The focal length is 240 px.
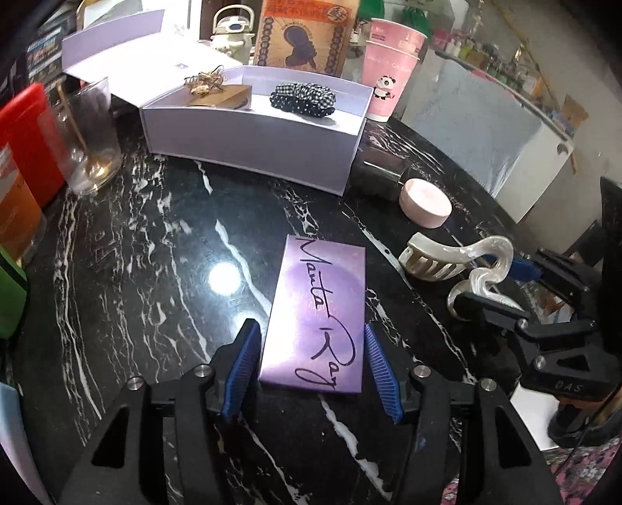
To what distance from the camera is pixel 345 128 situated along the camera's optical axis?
0.923ft

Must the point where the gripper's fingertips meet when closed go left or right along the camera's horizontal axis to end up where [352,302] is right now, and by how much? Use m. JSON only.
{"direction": "right", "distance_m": 0.023}

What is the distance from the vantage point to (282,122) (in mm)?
158

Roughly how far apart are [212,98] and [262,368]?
0.915ft

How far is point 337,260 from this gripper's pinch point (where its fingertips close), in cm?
4.1

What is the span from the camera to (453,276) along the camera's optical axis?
17.1 cm

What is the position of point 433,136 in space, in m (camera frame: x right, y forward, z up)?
(0.447, 0.695, 0.458)

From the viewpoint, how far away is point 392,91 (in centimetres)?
28.1

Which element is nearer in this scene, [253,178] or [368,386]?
[368,386]

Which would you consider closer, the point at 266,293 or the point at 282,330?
the point at 282,330

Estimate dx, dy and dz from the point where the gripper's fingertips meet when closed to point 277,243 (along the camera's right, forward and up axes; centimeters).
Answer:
(-2.2, 3.2, 4.8)

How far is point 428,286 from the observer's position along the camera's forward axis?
162mm

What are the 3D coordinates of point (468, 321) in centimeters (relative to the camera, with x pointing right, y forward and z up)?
(12.1, 14.9, -4.5)

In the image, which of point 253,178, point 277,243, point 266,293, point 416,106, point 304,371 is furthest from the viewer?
point 416,106

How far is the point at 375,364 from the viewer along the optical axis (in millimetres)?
98

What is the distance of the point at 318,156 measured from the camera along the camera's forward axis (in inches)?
6.88

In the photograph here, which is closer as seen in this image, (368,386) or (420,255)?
(368,386)

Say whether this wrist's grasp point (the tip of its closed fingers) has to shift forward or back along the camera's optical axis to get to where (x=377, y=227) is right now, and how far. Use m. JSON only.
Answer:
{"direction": "forward", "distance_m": 0.055}

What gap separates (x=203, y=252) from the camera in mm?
149

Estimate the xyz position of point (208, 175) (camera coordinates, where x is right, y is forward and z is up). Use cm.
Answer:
(-9.3, 19.3, 8.0)

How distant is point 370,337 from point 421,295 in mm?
70

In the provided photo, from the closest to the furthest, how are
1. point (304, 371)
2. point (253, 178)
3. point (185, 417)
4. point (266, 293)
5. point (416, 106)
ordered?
point (185, 417) < point (304, 371) < point (266, 293) < point (253, 178) < point (416, 106)

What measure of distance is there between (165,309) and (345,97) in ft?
1.187

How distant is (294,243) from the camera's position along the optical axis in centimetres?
14.3

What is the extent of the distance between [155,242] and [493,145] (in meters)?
0.940

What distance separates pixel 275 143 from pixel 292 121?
27 millimetres

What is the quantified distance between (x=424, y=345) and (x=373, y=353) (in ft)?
0.187
